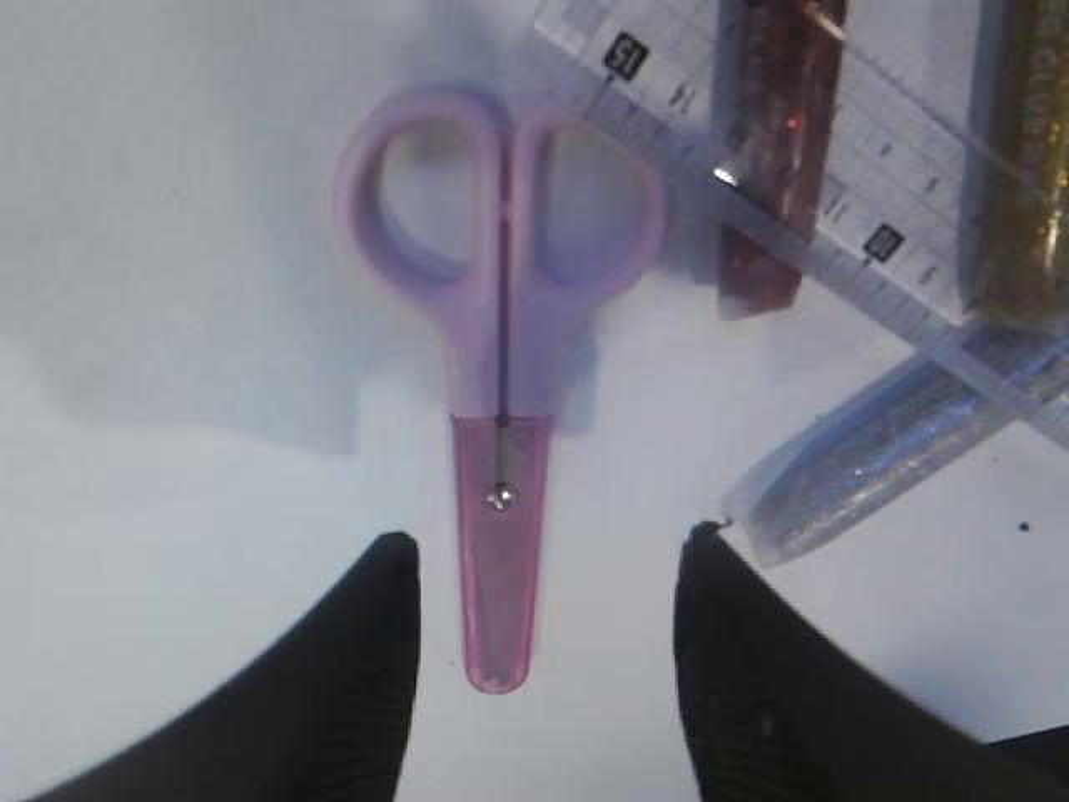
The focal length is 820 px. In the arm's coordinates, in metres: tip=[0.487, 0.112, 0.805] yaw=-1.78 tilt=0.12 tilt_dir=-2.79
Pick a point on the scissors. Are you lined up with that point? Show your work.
Scissors: at (501, 368)
Spot straight below the gripper: (536, 457)
Gap right in the picture ≈ -0.006 m
Gap up in the picture ≈ 0.018 m
Picture right, in the arm's axes = (cos(yaw), sin(yaw)) = (cos(-1.78), sin(-1.78)) = (-0.208, -0.978)
Picture up, in the arm's axes = (-sin(yaw), cos(yaw)) = (0.978, -0.208)
Move = gap right × picture right + gap up × picture up = -0.006 × (-0.208, -0.978) + 0.018 × (0.978, -0.208) = (0.019, 0.002) m
Goal = tip + move = (0.487, 0.112) + (0.019, 0.002) = (0.506, 0.114) m
Length of the move = √(0.019² + 0.002²) = 0.019 m
Lined up (within 0.02 m)? 0.019 < 0.02, so yes
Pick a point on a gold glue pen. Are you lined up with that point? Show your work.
Gold glue pen: at (1028, 151)
Spot straight below the gripper: (536, 457)
Gap right in the picture ≈ 0.076 m
Gap up in the picture ≈ 0.056 m
Picture right, in the arm's axes = (cos(yaw), sin(yaw)) = (cos(-1.78), sin(-1.78)) = (-0.208, -0.978)
Picture up, in the arm's axes = (-sin(yaw), cos(yaw)) = (0.978, -0.208)
Move = gap right × picture right + gap up × picture up = 0.076 × (-0.208, -0.978) + 0.056 × (0.978, -0.208) = (0.039, -0.086) m
Goal = tip + move = (0.487, 0.112) + (0.039, -0.086) = (0.526, 0.026) m
Length of the move = √(0.039² + (-0.086)²) = 0.094 m
Lined up (within 0.02 m)? 0.094 ≥ 0.02, so no
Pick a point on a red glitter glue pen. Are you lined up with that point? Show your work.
Red glitter glue pen: at (777, 151)
Spot straight below the gripper: (536, 457)
Gap right in the picture ≈ 0.035 m
Gap up in the picture ≈ 0.057 m
Picture right, in the arm's axes = (cos(yaw), sin(yaw)) = (cos(-1.78), sin(-1.78)) = (-0.208, -0.978)
Picture up, in the arm's axes = (-sin(yaw), cos(yaw)) = (0.978, -0.208)
Move = gap right × picture right + gap up × picture up = 0.035 × (-0.208, -0.978) + 0.057 × (0.978, -0.208) = (0.048, -0.046) m
Goal = tip + move = (0.487, 0.112) + (0.048, -0.046) = (0.535, 0.066) m
Length of the move = √(0.048² + (-0.046)²) = 0.066 m
Lined up (within 0.02 m)? 0.066 ≥ 0.02, so no
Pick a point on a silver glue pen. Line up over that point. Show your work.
Silver glue pen: at (902, 460)
Spot straight below the gripper: (536, 457)
Gap right in the picture ≈ 0.067 m
Gap up in the picture ≈ 0.001 m
Picture right, in the arm's axes = (cos(yaw), sin(yaw)) = (cos(-1.78), sin(-1.78)) = (-0.208, -0.978)
Picture up, in the arm's axes = (-sin(yaw), cos(yaw)) = (0.978, -0.208)
Move = gap right × picture right + gap up × picture up = 0.067 × (-0.208, -0.978) + 0.001 × (0.978, -0.208) = (-0.013, -0.066) m
Goal = tip + move = (0.487, 0.112) + (-0.013, -0.066) = (0.474, 0.046) m
Length of the move = √((-0.013)² + (-0.066)²) = 0.067 m
Already lined up (within 0.02 m)? 0.067 ≥ 0.02, so no
